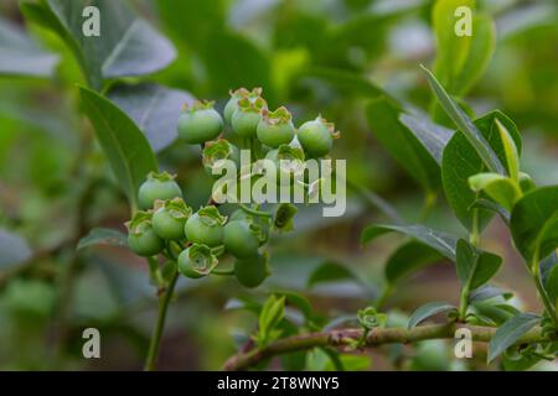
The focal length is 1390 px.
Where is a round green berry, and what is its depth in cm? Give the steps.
Location: (200, 124)
Edge pixels: (179, 134), (218, 114)
Size in pixels = √((218 - 179)² + (134 - 114)²) = 44 px
Actual size ≈ 1.1 cm
Depth = focal length × actual size / size in pixels = 1390 × 1.1 / 44 = 34.8 cm
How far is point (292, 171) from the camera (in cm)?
31.7
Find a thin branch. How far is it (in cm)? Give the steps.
Location: (370, 340)
Edge pixels: (223, 365), (556, 338)
Size in pixels = √((556 - 223)² + (365 - 338)²) = 334 px
Actual size ≈ 8.3 cm
Depth = focal length × actual size / size in pixels = 1390 × 8.3 / 334 = 34.5 cm
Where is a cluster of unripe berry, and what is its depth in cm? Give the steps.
Location: (208, 222)
Edge pixels: (171, 259), (285, 108)
Size in pixels = √((285 - 171)² + (259 - 108)²) = 189 px
Actual size ≈ 4.5 cm
Depth = focal length × actual size / size in pixels = 1390 × 4.5 / 189 = 33.1 cm
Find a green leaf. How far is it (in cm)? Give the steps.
Location: (119, 142)
Edge pixels: (83, 87), (137, 207)
Size in pixels = √((137 - 83)² + (207 - 87)²) = 132 px
Actual size ≈ 3.5 cm
Depth = focal length × actual size / size in pixels = 1390 × 3.5 / 132 = 36.9 cm
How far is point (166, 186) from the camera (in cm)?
34.0
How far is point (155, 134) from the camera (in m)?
0.394
